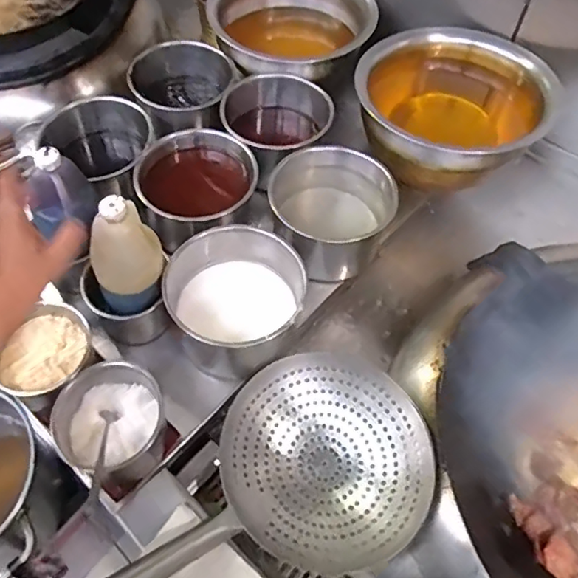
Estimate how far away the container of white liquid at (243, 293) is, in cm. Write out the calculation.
Opposite edges: (234, 224), (234, 380)
Actual size ≈ 20.4 cm
Size in the image = 380 − 224 = 156 px
Focal length ≈ 560 px
Distance from the camera = focal length × actual size ÷ size in the image = 560 × 20.4 ÷ 156 = 73.2 cm
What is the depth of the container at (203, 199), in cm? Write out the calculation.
Opposite edges: (141, 211), (254, 155)
Actual size ≈ 18.9 cm
Size in the image = √((254 − 141)² + (211 − 155)²) = 126 px
Distance from the camera = focal length × actual size ÷ size in the image = 560 × 18.9 ÷ 126 = 84.0 cm
